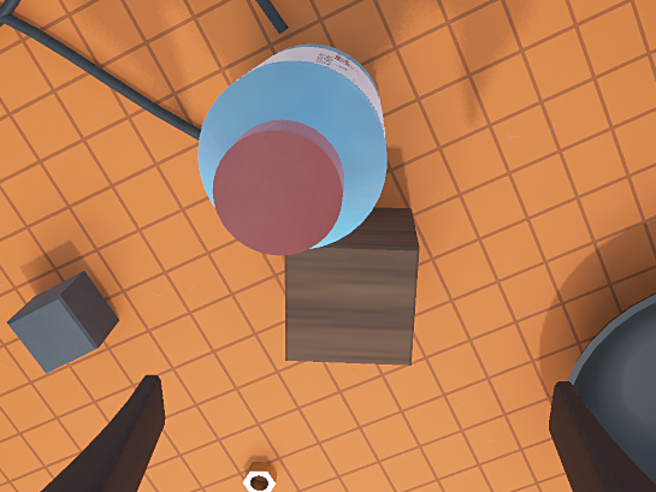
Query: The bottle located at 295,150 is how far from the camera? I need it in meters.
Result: 0.152m, roughly.
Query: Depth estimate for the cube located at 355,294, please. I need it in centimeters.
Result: The depth is 23.0cm.
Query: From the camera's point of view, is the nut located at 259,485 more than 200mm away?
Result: yep
